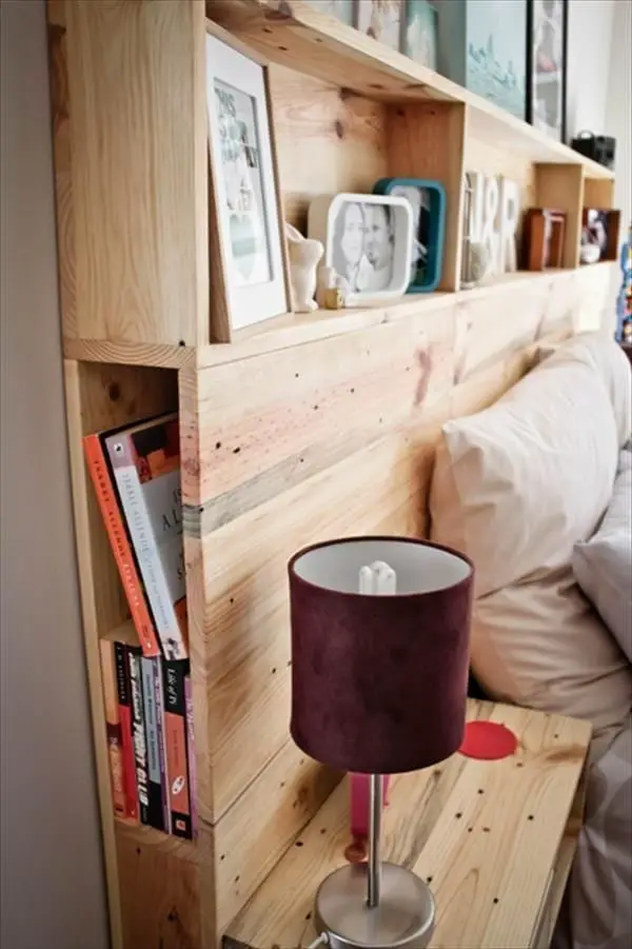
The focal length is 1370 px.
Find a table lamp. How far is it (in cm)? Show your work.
Position in the image: (377, 702)
Edge pixels: (374, 945), (380, 537)
Apparent size = sqrt((380 - 374)^2 + (945 - 537)^2) = 408 px
Physical size: about 35.5 cm
Depth = focal length * physical size / apparent size = 1370 * 35.5 / 408 = 119.2 cm
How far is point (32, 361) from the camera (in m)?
1.190
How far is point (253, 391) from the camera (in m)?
1.249
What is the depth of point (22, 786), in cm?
123.4
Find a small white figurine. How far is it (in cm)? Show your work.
Position in the image: (302, 269)
Edge pixels: (299, 231), (305, 312)
Apparent size = sqrt((305 - 299)^2 + (312 - 231)^2) = 81 px
Physical size: about 8.2 cm
Depth = focal length * physical size / apparent size = 1370 * 8.2 / 81 = 138.7 cm
